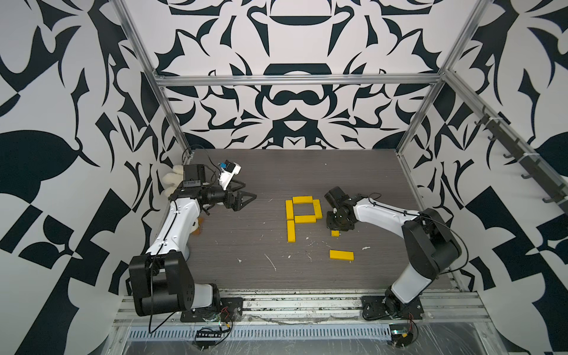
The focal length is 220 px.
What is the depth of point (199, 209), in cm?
60.3
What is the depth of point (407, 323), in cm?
72.9
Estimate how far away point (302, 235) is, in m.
0.93
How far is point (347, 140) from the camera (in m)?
1.23
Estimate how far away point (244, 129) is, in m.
1.16
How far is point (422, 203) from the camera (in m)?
1.08
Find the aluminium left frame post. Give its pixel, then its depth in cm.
(125, 21), 76.1 cm
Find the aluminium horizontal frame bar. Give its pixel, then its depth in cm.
(206, 79), 94.4 cm
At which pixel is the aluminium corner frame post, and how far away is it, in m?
(472, 24), 0.778 m
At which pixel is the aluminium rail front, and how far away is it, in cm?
(448, 308), 77.4 cm
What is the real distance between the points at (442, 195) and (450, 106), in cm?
37.0
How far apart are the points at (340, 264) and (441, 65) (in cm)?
90.3
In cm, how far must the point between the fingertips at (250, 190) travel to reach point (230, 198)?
10.1
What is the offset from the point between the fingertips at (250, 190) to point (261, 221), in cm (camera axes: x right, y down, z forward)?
2.3, 14.5, 16.5
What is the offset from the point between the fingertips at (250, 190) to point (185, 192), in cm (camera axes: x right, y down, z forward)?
-14.6, -1.1, -18.9
